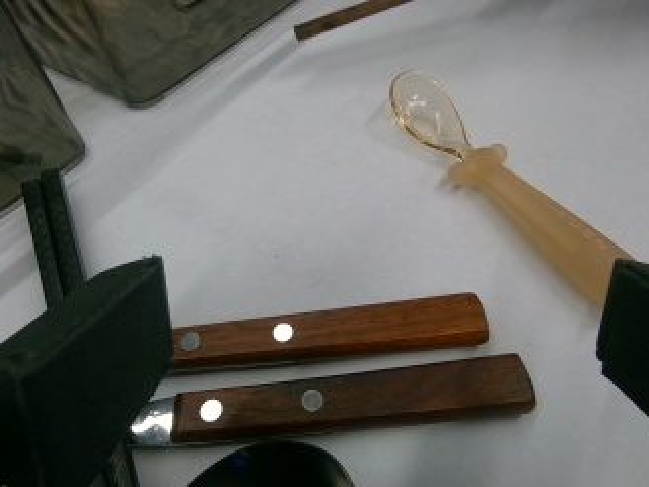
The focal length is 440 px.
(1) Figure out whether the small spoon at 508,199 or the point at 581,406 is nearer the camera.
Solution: The point at 581,406
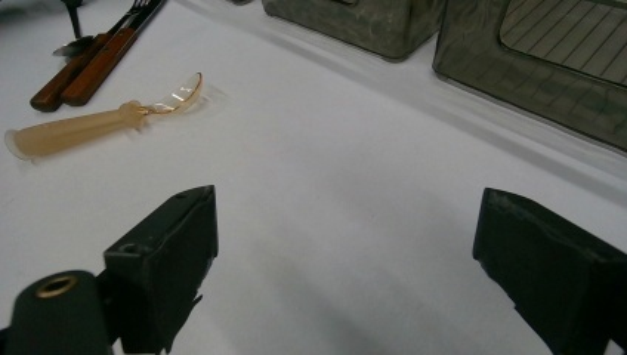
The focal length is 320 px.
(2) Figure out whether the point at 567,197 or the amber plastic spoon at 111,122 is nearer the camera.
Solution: The point at 567,197
